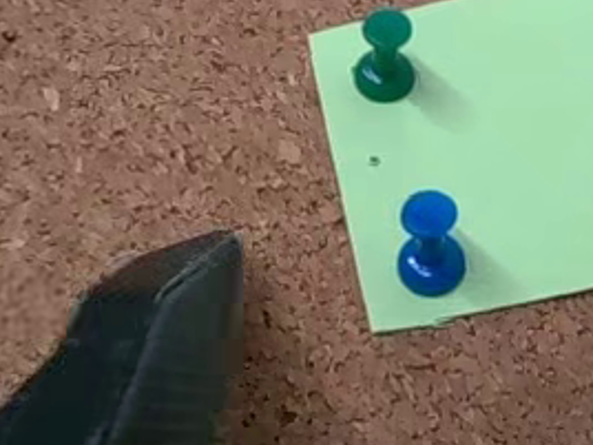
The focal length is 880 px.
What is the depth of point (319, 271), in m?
0.109
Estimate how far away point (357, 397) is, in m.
0.101
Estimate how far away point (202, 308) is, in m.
0.089
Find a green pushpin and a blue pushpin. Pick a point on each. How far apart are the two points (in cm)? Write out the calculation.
Green pushpin: pixel (383, 74), depth ≈ 12.2 cm
Blue pushpin: pixel (432, 260), depth ≈ 10.6 cm
Difference in the image plane ≈ 2.5 cm
Depth difference = 12.2 − 10.6 = 1.6 cm
Total distance = √(difference in the image plane² + depth difference²) = √(2.5² + 1.6²) = 3.0 cm
